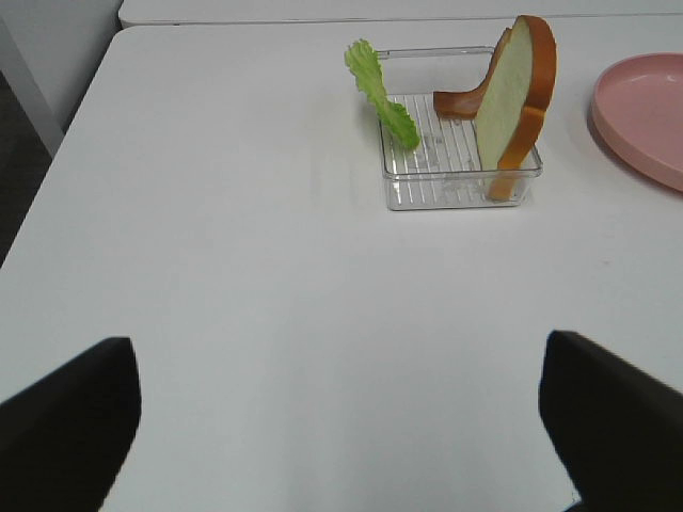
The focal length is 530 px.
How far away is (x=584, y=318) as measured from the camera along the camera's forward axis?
0.404 m

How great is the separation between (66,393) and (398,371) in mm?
308

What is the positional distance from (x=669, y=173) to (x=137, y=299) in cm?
46.7

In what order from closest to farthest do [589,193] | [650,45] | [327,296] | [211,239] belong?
[327,296] → [211,239] → [589,193] → [650,45]

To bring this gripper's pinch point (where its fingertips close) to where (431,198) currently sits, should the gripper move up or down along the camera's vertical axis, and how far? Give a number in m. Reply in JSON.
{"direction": "up", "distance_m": 0.062}

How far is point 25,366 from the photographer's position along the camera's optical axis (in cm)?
38.4

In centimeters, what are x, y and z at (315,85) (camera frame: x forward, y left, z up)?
(60.3, 2.7, 16.8)

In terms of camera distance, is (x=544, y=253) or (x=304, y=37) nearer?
(x=544, y=253)

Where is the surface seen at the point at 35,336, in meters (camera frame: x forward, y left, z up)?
(0.400, 0.229, -0.078)

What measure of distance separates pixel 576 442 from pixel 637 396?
2.4 centimetres

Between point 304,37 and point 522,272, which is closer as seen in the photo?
point 522,272

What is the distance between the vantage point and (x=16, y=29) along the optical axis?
20.23 inches

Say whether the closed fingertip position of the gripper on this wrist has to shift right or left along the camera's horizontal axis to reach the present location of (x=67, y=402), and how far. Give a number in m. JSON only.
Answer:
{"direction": "left", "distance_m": 0.047}

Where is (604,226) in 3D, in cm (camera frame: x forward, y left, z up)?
(46.3, -23.1, 0.5)

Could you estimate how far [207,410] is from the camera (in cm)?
36.2

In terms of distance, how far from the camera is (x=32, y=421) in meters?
0.082

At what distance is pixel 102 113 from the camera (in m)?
0.573

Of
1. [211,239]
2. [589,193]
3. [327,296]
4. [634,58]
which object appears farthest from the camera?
[634,58]

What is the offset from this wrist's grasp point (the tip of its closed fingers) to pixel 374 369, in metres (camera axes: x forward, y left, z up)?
(0.258, -0.025, -0.067)

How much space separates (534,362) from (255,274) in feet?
0.734

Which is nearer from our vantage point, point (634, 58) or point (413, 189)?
point (413, 189)

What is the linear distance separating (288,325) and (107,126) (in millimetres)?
317

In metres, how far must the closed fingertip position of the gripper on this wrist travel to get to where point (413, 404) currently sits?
0.261

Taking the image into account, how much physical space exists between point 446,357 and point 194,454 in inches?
7.24

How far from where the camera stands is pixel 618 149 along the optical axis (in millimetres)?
502

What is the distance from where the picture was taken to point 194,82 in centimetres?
60.8

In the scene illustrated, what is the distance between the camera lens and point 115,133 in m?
0.550
